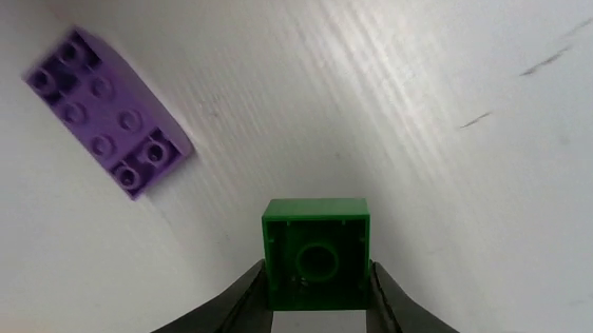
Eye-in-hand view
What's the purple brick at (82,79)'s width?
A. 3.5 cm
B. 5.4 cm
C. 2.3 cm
A.
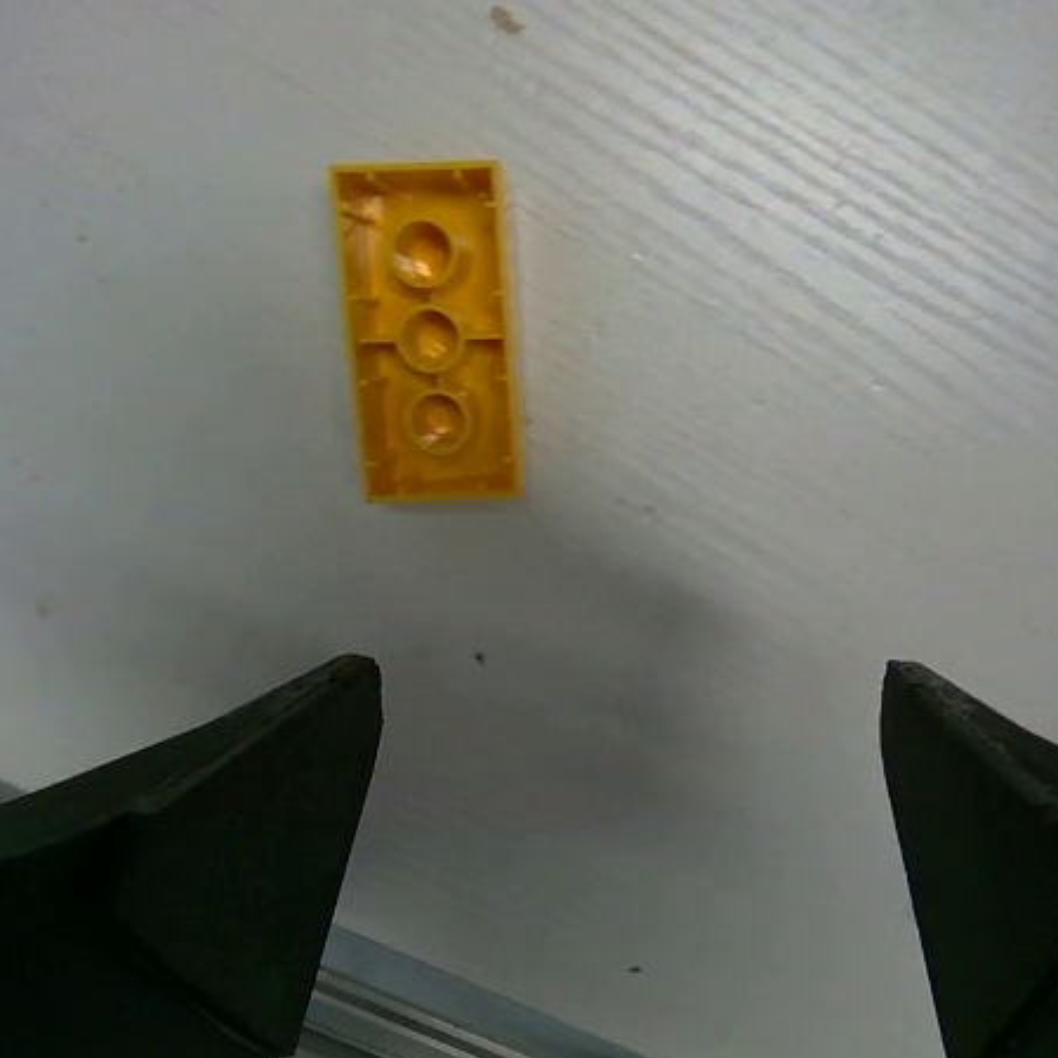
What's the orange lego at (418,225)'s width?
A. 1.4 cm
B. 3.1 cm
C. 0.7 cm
B.
